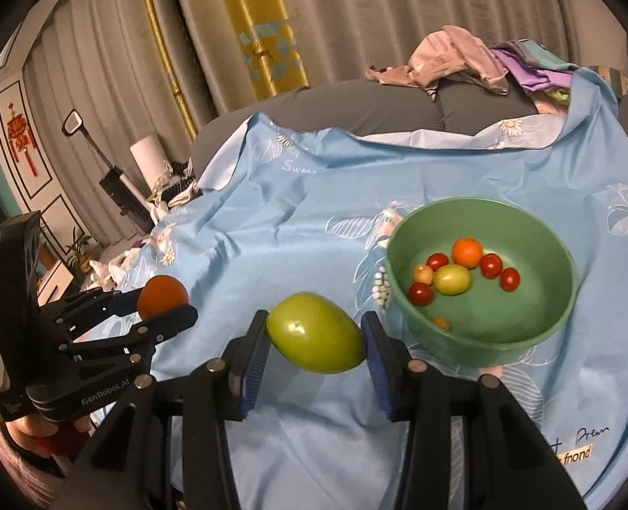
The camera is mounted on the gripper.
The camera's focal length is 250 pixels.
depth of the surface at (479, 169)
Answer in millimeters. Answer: 425
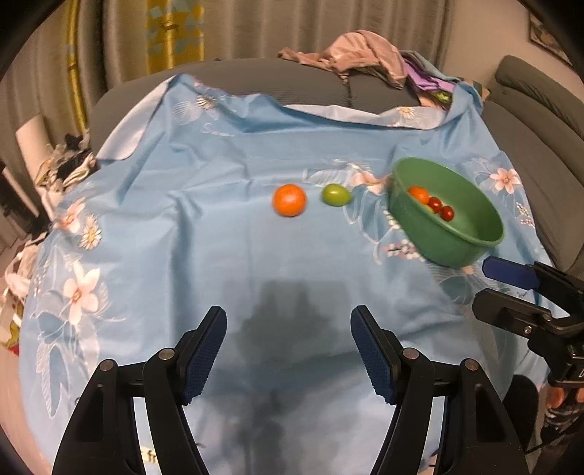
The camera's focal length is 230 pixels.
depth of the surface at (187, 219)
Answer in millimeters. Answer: 286
